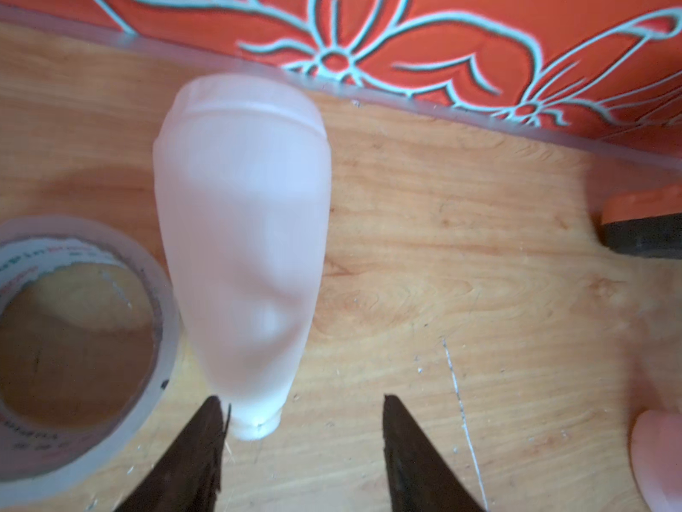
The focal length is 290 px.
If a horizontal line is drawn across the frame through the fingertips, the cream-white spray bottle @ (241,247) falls above it.
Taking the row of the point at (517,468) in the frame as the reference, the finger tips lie above it.
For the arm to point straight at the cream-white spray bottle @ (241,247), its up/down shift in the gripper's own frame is 3.9cm up.
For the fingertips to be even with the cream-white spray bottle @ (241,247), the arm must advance 3.5cm.
